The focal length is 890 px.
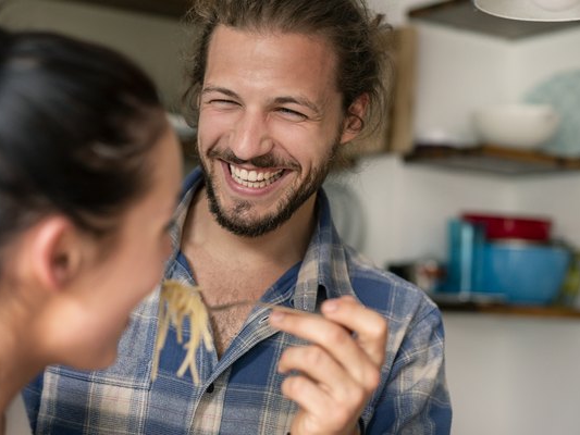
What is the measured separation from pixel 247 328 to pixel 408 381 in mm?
385

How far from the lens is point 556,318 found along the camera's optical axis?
12.3 ft

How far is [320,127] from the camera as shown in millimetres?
2018

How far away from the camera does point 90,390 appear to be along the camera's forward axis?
190 cm

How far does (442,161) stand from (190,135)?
3.61 ft

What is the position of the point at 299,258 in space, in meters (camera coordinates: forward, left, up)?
(2.13, -0.02, -0.10)

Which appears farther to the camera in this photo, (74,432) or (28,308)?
(74,432)

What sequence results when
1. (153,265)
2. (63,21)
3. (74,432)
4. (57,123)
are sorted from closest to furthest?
(57,123), (153,265), (74,432), (63,21)

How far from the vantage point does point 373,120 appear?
269 centimetres

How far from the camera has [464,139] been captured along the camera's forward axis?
4068 mm

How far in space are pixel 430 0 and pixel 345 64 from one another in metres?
1.94

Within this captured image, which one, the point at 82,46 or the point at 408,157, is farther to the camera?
the point at 408,157

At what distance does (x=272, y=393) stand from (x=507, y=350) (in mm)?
2445

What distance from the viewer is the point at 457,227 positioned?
151 inches

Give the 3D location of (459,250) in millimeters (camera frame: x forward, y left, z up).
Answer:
(3818, -722, -141)

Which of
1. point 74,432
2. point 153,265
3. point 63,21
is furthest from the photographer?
point 63,21

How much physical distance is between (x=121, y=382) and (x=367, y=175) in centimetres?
213

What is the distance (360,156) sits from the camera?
3448 mm

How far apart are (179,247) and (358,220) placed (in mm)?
1853

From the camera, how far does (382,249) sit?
385 cm

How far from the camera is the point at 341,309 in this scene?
55.2 inches

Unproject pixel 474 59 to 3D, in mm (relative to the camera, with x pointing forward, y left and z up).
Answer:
(4106, -845, 725)

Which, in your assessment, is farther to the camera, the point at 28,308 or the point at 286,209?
the point at 286,209
